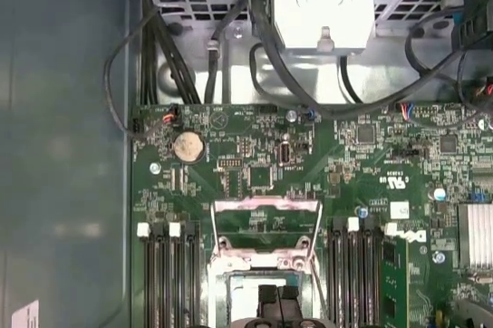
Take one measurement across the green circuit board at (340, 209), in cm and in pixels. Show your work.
Real span ≈ 13.8 cm
Opposite edges: (337, 324), (343, 121)
Span in pixels = √((343 - 337)² + (324 - 121)²) = 203 px
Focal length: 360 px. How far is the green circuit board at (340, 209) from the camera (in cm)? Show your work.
Depth = focal length × real span / span in pixels = 360 × 13.8 / 203 = 24.5 cm
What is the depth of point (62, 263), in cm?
16.1
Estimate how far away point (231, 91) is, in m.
0.265
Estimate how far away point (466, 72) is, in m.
0.257
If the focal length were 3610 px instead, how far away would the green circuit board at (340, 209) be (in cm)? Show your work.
Depth = focal length × real span / span in pixels = 3610 × 13.8 / 203 = 245.4 cm
